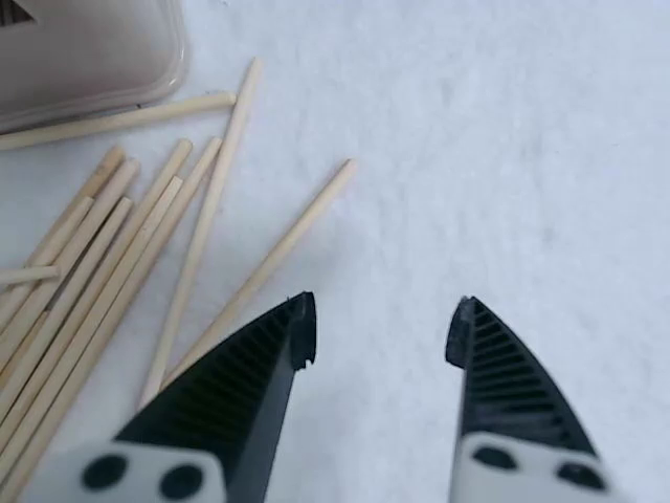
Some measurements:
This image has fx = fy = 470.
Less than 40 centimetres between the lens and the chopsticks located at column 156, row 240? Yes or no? yes
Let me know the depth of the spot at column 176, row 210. about 19.4 centimetres
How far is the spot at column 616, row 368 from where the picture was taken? about 19.7 centimetres
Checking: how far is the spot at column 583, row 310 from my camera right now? about 20.0 centimetres
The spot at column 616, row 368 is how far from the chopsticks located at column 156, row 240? about 19.5 centimetres
